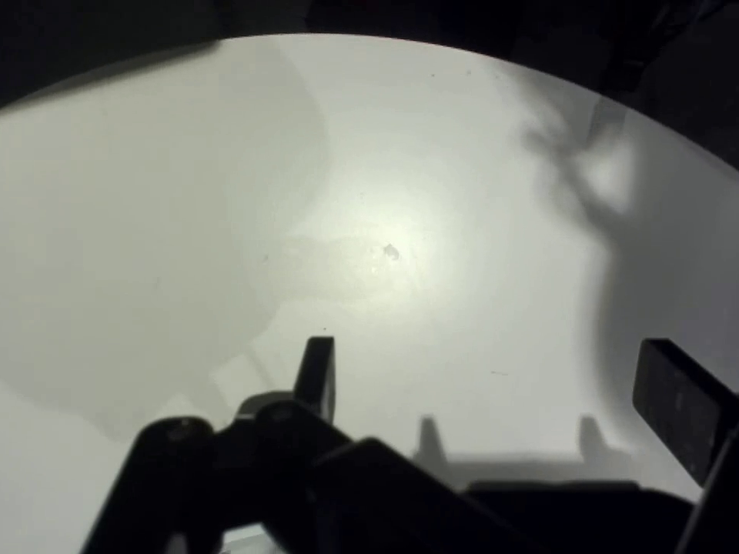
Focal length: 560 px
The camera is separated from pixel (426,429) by 374 mm.
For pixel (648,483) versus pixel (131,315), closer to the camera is pixel (648,483).
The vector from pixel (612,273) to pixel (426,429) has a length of 160 mm.
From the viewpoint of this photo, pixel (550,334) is 370 mm away.
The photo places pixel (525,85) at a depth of 391 mm.
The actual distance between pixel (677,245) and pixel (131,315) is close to 376 mm.
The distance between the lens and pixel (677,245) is 364 mm.
